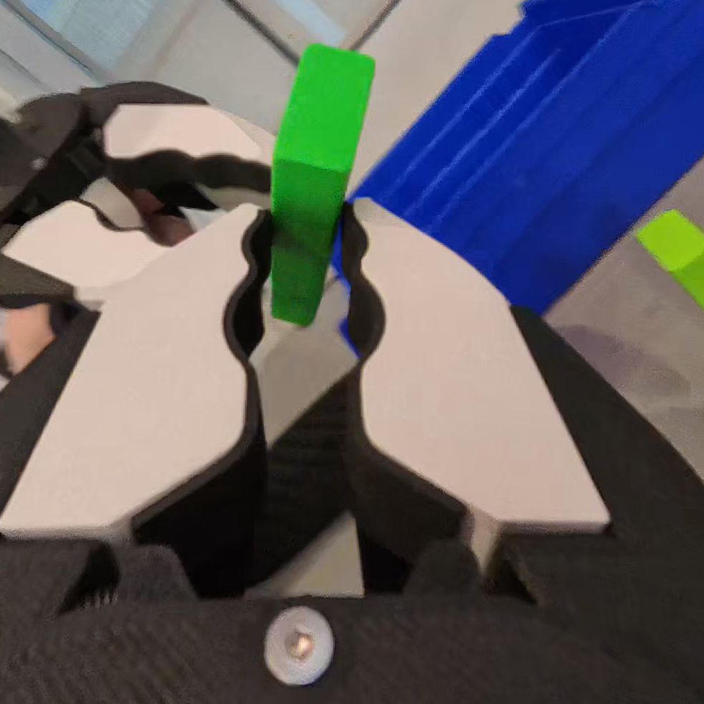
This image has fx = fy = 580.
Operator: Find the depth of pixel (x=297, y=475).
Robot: About 46.8 cm
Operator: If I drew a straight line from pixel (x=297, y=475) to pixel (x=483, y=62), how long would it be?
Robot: About 38.2 cm
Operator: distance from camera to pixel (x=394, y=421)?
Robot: About 8.0 cm
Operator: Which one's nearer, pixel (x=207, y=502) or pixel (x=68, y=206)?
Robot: Pixel (x=207, y=502)
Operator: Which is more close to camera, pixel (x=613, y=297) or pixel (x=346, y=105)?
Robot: Pixel (x=346, y=105)
